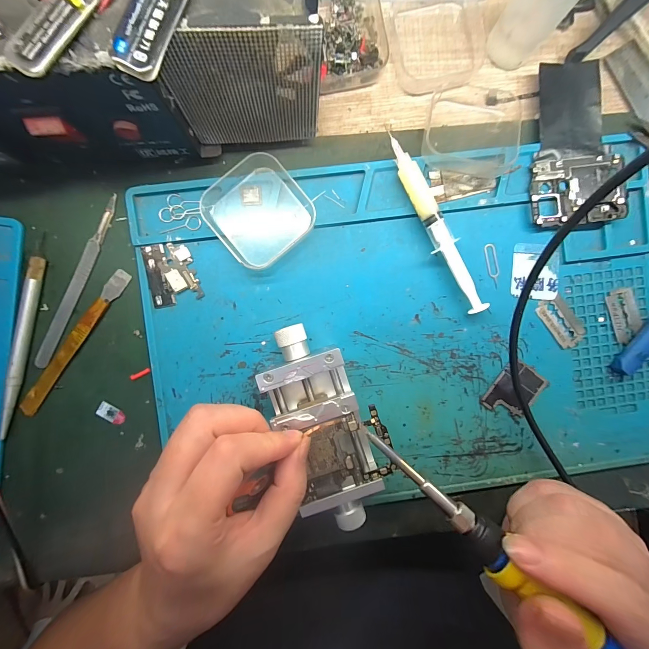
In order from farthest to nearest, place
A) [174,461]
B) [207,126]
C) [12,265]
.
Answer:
1. [12,265]
2. [207,126]
3. [174,461]

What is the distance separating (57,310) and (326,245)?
19.7 cm

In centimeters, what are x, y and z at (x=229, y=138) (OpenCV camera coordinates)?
(-6.4, -12.5, 20.3)

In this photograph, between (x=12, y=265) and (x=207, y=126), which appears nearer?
(x=207, y=126)

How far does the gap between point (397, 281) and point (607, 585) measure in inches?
7.17

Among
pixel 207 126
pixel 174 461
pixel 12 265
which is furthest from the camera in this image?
pixel 12 265

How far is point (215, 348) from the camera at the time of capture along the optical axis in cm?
21.9

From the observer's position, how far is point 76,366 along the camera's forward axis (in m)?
0.216

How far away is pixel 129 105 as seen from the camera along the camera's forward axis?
0.154 meters

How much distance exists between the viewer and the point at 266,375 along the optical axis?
0.625ft

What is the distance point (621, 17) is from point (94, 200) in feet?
1.270

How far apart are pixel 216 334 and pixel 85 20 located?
6.50 inches

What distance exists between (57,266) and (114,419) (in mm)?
117

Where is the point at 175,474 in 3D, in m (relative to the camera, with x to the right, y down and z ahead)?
(-0.071, 0.072, 0.144)

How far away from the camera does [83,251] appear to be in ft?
0.696

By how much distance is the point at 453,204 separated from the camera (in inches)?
8.64

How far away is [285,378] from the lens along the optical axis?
0.624 feet

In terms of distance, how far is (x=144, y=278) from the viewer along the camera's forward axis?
21.4cm

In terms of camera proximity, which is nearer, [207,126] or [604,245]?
[207,126]

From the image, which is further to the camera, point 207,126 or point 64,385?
point 64,385

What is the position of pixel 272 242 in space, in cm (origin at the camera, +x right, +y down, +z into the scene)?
(-3.7, -5.8, 21.5)

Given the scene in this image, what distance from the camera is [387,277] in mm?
224

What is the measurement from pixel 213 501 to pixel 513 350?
0.194m
